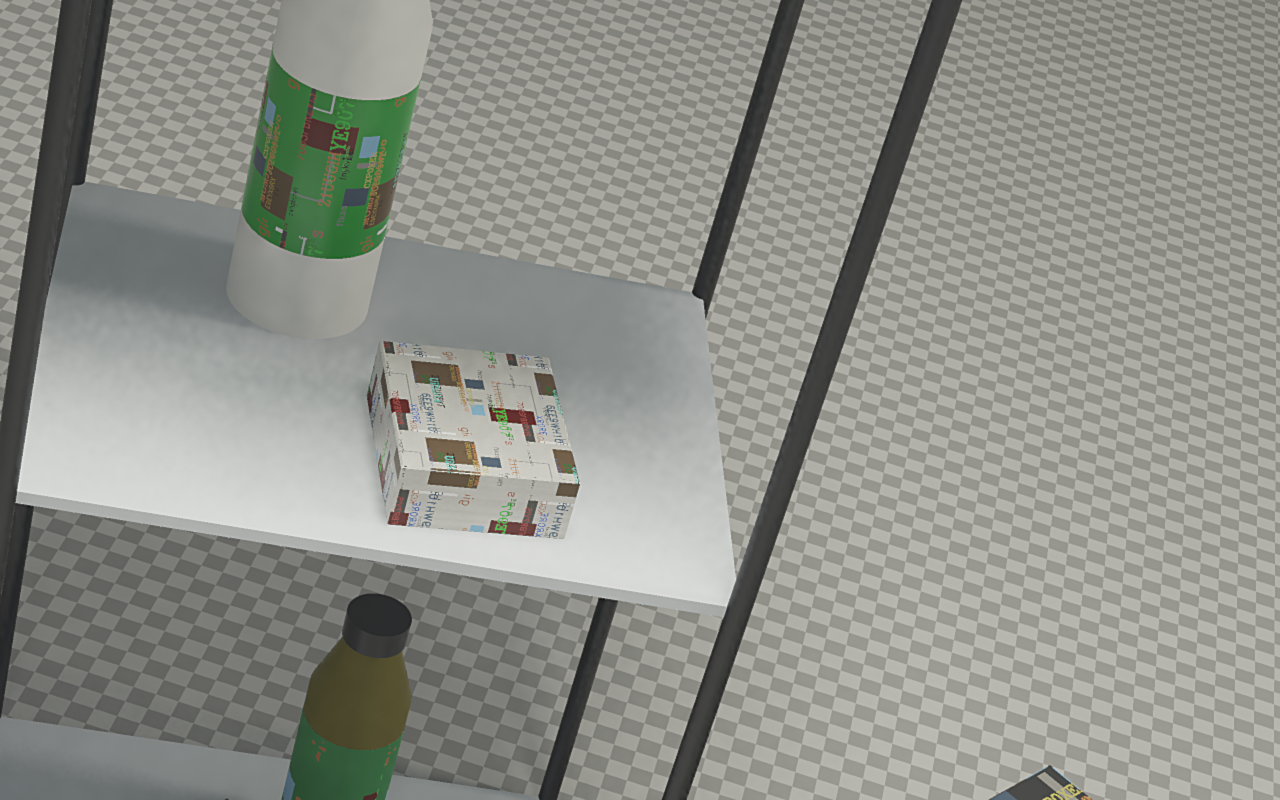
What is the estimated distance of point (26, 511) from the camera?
132.2cm

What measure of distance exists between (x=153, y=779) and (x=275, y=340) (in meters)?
0.320

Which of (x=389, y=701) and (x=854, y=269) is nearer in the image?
(x=854, y=269)

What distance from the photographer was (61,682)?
4.718ft

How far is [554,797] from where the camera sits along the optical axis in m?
1.443

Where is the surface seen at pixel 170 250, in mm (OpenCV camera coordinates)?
(-198, -63, 1200)

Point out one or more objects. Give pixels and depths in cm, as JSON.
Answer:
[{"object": "box", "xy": [471, 441], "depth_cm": 109.1}]

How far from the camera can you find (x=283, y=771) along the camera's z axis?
141.7 cm

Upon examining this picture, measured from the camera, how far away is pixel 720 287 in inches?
74.94

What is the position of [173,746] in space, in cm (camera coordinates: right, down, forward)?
(-23.2, 17.2, 141.2)

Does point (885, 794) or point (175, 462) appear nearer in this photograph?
point (175, 462)

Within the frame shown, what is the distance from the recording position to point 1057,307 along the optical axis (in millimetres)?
1992

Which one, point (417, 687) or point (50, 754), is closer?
point (50, 754)

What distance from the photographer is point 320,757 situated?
1.315 m

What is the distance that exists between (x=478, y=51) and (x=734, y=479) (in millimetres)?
506

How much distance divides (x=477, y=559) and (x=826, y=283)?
35.16 inches

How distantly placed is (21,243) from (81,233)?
0.571m

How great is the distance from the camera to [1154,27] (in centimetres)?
241.9
